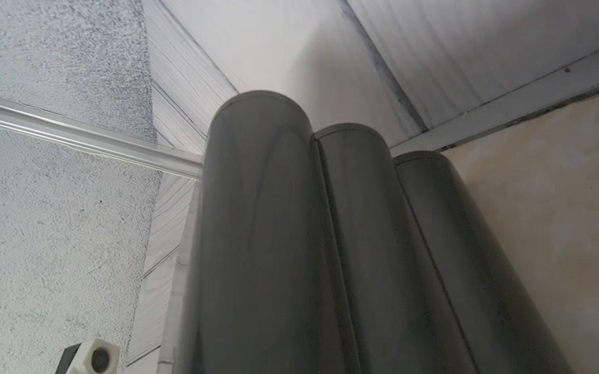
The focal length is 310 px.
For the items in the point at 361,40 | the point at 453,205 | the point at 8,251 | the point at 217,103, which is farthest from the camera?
the point at 8,251

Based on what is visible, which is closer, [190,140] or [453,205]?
[453,205]

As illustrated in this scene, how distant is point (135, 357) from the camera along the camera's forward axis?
0.442 metres

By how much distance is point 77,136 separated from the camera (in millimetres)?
430

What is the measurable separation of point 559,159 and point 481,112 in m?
0.058

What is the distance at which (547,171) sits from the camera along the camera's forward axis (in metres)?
0.188

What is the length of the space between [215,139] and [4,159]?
1.548 feet

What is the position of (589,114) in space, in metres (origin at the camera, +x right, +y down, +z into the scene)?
(0.144, -0.033, 0.178)

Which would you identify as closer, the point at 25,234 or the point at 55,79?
the point at 55,79

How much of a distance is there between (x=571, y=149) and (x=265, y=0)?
18.0 cm

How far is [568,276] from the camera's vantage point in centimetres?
16.9

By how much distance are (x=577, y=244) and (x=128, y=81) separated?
14.96 inches

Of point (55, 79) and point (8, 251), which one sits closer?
point (55, 79)

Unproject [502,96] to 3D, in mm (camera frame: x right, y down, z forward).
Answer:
(126, -52, 220)

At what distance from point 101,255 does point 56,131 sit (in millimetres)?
179

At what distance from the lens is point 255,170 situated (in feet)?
0.415

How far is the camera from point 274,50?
22.8 centimetres

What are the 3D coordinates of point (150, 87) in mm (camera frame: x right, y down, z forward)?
(-161, -97, 330)

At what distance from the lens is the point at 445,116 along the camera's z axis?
0.248 m

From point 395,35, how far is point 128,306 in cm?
49.0

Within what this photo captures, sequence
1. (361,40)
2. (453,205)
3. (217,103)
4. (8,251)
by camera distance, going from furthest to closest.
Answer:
(8,251)
(217,103)
(361,40)
(453,205)

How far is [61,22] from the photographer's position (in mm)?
261

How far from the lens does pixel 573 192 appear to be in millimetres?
176
